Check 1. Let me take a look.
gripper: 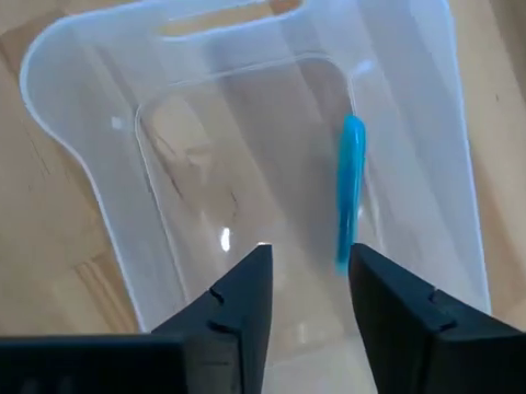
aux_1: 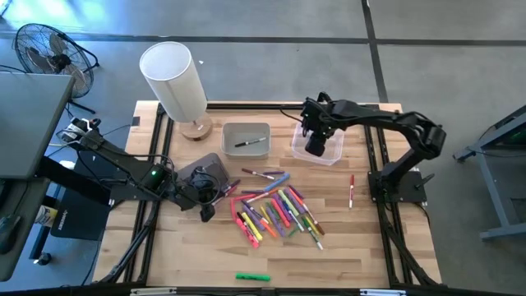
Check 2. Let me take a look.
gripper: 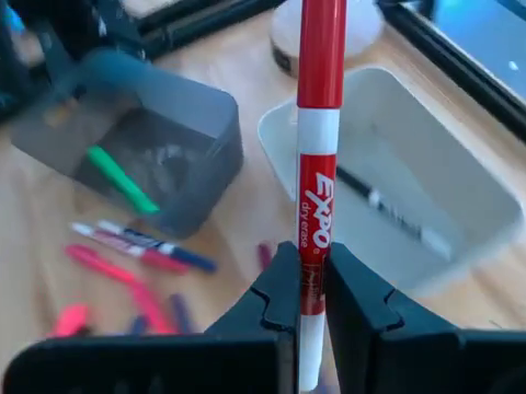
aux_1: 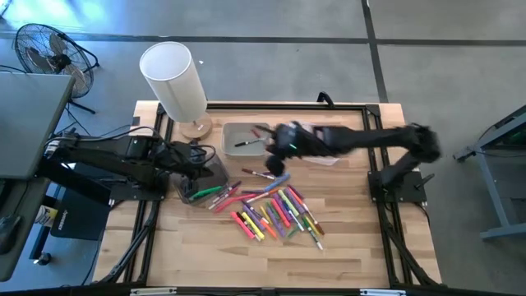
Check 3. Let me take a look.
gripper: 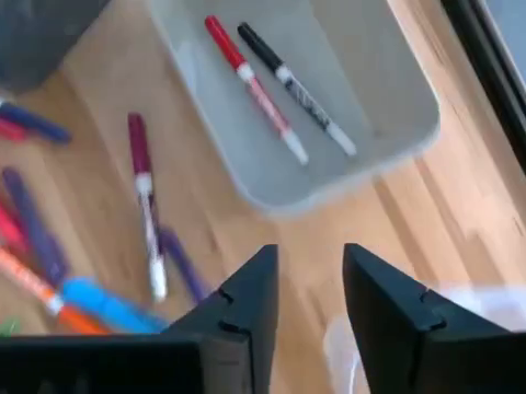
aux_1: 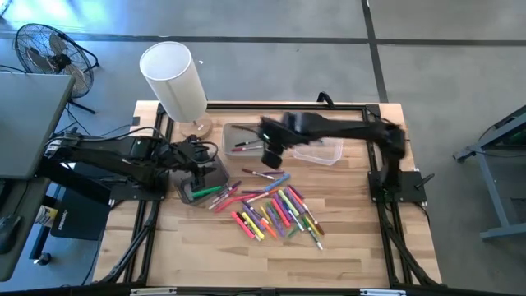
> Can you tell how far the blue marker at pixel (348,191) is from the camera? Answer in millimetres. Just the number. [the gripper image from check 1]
191
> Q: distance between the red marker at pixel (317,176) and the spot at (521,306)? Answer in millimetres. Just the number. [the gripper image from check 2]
294
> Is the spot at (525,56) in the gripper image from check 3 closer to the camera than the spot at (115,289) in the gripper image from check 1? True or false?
False
